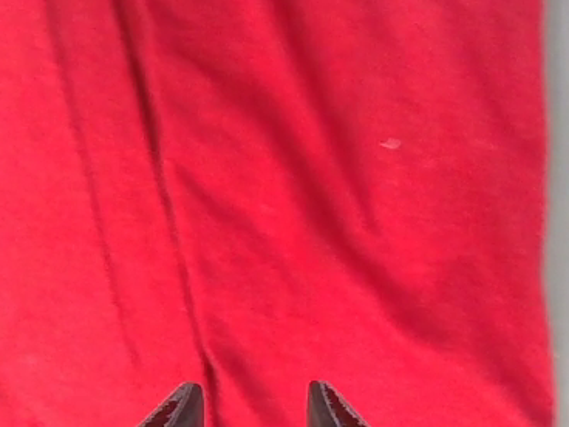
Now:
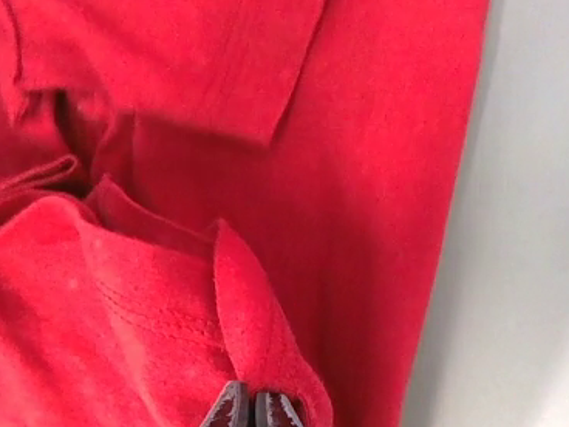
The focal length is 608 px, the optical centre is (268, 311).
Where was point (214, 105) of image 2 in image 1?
out of view
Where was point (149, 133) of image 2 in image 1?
out of view
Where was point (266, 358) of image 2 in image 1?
moved
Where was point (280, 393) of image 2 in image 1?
on the gripper
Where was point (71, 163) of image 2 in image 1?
out of view
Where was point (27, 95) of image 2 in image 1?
out of view
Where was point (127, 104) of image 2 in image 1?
out of view
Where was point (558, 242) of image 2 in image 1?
out of view
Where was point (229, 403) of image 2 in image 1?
on the gripper
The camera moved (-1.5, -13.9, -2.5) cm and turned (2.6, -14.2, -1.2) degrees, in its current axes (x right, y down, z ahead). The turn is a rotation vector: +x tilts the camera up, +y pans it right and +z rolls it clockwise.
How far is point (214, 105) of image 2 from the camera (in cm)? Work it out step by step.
In image 1: out of view, so can't triangulate
Estimated depth ≈ 19.8 cm
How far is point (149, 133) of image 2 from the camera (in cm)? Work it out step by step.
In image 1: out of view, so can't triangulate
Estimated depth ≈ 20.8 cm
